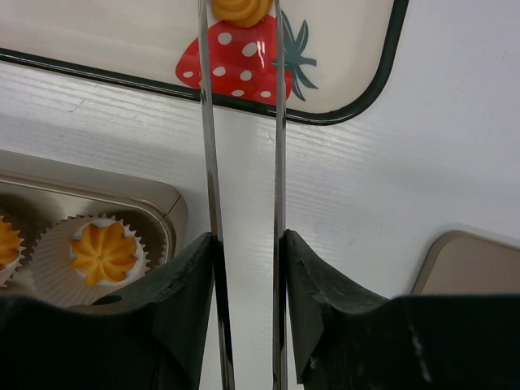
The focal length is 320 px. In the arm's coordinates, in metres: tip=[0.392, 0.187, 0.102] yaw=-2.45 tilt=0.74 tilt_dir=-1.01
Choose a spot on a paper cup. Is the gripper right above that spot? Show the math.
Paper cup: at (60, 284)
Spot straight below the gripper: (242, 210)
Error right in the image ≈ -0.117 m
Error up in the image ≈ -0.043 m
Image right, in the arm's axes = (cos(yaw), sin(yaw)) = (cos(-2.45), sin(-2.45)) = (-0.770, -0.638)
Image up, in the arm's axes = (-sin(yaw), cos(yaw)) = (0.638, -0.770)
Move = error right · image right + error up · image up = -0.117 · (-0.770, -0.638) + (-0.043) · (0.638, -0.770) = (0.063, 0.108) m
Goal = tip + move = (0.392, 0.187) + (0.063, 0.108) = (0.455, 0.295) m
Length of the move = √(0.063² + 0.108²) = 0.125 m
Lined up (within 0.02 m)? 0.125 ≥ 0.02, so no
